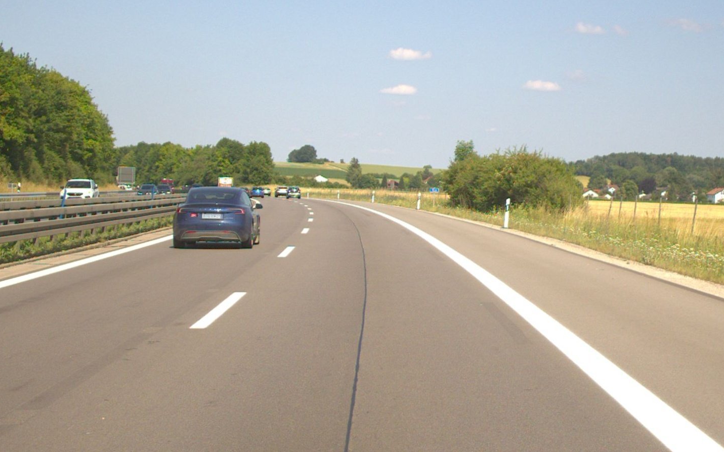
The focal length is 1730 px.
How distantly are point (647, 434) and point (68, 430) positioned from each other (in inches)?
140

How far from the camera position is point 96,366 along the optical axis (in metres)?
14.2

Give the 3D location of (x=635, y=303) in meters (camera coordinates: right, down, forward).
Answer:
(3.42, 0.97, 21.58)

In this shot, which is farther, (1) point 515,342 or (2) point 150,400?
(1) point 515,342

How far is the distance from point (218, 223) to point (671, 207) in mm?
17056

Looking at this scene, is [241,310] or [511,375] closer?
[511,375]

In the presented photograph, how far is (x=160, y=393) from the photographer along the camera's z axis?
40.7 feet

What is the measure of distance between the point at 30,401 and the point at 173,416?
138 cm

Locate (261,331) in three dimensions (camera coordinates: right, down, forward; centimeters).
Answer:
(-101, 107, 1766)

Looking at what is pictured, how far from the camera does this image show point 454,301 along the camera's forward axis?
21.8 metres

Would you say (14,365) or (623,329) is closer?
(14,365)

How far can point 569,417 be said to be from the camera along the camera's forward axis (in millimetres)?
11229

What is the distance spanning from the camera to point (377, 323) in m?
18.6

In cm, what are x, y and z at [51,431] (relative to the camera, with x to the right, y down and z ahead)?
(-188, 123, 1055)

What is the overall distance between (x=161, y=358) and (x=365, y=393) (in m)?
3.06

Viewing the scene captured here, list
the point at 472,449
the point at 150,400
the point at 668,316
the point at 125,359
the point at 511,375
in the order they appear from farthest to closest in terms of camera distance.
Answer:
the point at 668,316, the point at 125,359, the point at 511,375, the point at 150,400, the point at 472,449

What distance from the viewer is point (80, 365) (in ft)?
47.0

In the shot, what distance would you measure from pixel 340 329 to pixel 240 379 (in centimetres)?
434

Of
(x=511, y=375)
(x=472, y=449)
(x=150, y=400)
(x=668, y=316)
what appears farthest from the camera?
(x=668, y=316)

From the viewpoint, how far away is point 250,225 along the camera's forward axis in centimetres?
3793

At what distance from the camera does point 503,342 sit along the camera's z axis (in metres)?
16.4

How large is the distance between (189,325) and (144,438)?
26.1 feet

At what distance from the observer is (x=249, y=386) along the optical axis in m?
12.8
